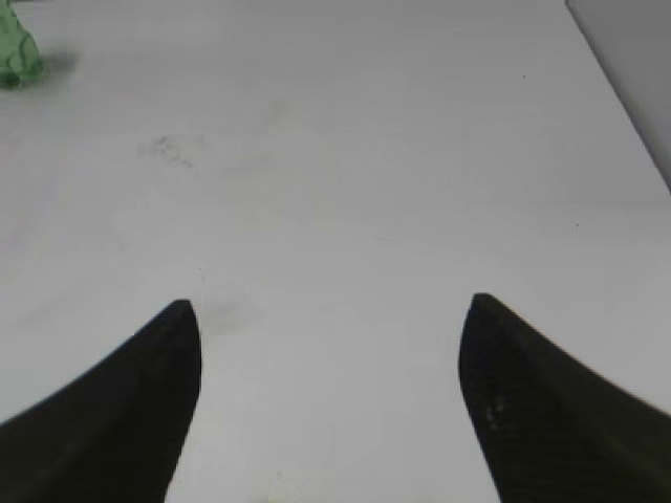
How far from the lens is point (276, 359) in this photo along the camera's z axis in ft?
1.13

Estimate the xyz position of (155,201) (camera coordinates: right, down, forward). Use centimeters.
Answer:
(-15.1, -2.5, 42.7)

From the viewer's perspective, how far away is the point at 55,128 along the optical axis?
48.0cm

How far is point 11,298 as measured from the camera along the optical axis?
0.38 meters

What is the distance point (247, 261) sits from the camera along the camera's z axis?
0.39 meters

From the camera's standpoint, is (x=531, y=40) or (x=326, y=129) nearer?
(x=326, y=129)

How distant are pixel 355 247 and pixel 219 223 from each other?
11.2cm

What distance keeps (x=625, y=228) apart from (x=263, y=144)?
306mm

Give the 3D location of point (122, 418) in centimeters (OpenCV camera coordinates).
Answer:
(-3.1, 2.7, 7.6)

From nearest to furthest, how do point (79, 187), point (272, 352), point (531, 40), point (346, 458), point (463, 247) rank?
1. point (346, 458)
2. point (272, 352)
3. point (463, 247)
4. point (79, 187)
5. point (531, 40)

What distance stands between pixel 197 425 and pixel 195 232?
151 millimetres

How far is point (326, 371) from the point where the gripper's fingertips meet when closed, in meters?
0.23

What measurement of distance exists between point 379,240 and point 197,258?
0.460ft

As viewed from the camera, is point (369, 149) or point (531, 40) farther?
point (531, 40)

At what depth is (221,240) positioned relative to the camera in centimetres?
40.3

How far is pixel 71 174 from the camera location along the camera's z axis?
447mm

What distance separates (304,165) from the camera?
0.45 m

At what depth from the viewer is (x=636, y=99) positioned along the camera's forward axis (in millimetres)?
482

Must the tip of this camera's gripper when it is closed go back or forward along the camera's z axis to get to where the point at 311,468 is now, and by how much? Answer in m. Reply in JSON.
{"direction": "forward", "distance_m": 0.184}

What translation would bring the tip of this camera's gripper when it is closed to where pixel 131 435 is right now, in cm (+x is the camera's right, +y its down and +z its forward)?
(-3.1, 0.6, -4.1)

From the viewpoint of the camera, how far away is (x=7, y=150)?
465mm

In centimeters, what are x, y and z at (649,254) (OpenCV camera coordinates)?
(23.2, 1.6, 38.7)

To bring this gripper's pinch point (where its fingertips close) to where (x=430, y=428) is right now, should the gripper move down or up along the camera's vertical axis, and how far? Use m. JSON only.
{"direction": "down", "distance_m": 0.095}

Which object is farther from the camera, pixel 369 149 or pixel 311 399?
pixel 369 149

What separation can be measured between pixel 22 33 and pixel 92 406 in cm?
53.5

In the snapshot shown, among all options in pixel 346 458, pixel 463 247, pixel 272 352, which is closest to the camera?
pixel 346 458

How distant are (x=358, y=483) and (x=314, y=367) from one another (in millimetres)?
75
